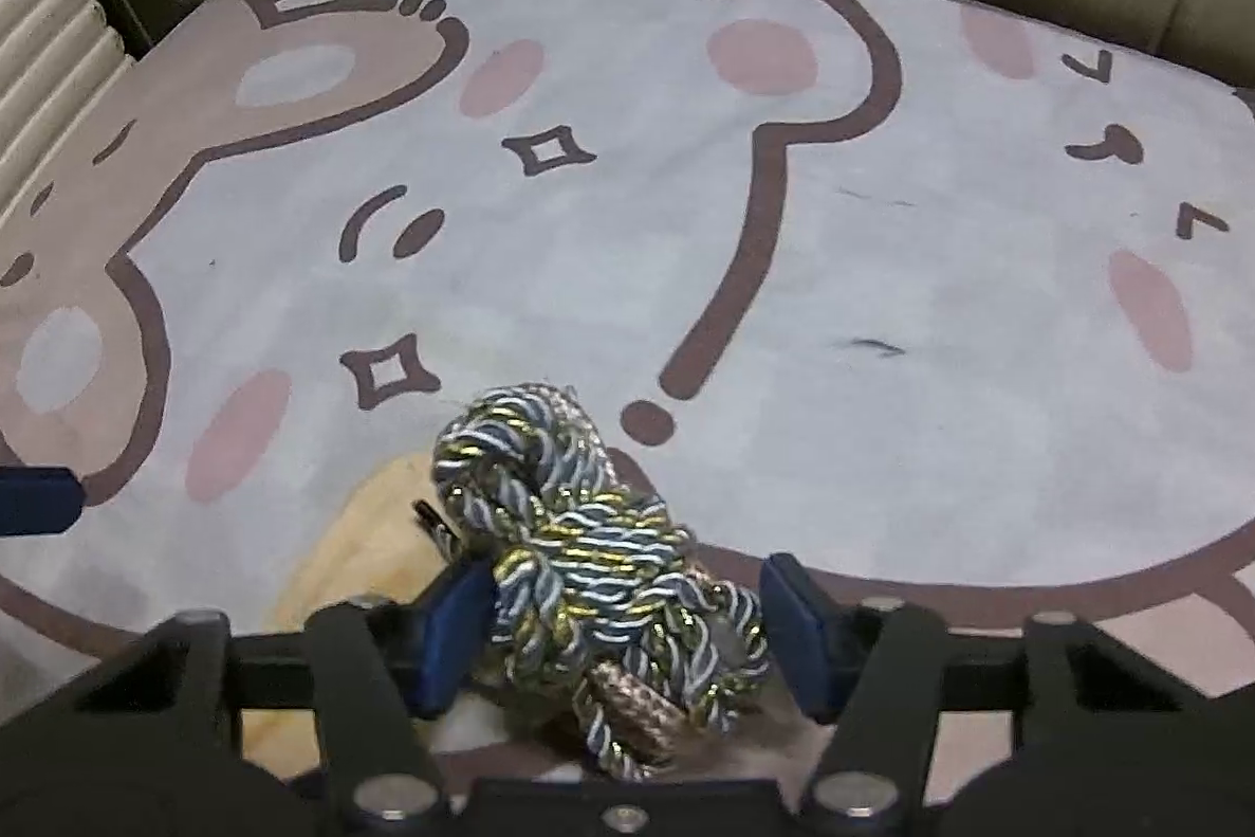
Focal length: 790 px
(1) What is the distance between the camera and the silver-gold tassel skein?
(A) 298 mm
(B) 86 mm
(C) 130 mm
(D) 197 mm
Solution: (C) 130 mm
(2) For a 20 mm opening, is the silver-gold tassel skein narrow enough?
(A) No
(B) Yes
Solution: (A) No
